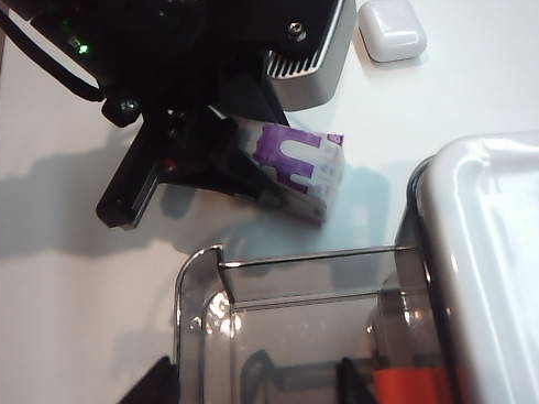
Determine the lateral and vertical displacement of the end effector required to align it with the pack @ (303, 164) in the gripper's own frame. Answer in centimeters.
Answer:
Shift 0.4 centimeters to the right and 4.9 centimeters down.
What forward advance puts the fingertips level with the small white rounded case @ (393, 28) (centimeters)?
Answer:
The small white rounded case @ (393, 28): 31.3 centimeters.
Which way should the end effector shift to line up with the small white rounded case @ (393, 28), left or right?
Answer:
Right, I think.
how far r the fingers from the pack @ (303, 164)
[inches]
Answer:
Around 6.9 inches to the pack @ (303, 164).
